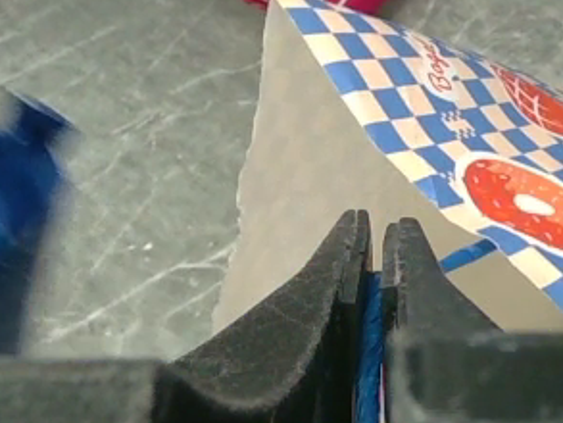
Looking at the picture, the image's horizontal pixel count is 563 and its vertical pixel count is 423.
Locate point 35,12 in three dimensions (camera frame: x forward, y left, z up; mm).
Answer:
(700, 215, 178)

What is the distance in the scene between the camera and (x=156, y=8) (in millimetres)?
657

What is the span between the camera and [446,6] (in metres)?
0.566

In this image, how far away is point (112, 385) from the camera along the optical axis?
1.50 inches

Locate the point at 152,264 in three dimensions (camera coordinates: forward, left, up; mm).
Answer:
(575, 90, -37)

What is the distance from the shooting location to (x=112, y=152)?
0.620 m

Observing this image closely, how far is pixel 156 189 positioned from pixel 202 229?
0.176ft

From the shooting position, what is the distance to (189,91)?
616mm

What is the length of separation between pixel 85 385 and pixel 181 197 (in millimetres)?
552

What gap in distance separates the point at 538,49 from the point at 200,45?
27.4 centimetres

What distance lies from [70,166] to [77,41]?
0.389 feet

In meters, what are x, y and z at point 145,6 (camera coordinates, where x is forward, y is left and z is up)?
(0.662, 0.115, 0.176)

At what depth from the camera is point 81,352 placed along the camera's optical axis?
1.873 ft

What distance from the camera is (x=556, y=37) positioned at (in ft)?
1.727

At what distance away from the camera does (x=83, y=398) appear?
3.8 cm

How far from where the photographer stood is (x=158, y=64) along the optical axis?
63.5 centimetres

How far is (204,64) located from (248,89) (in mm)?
49
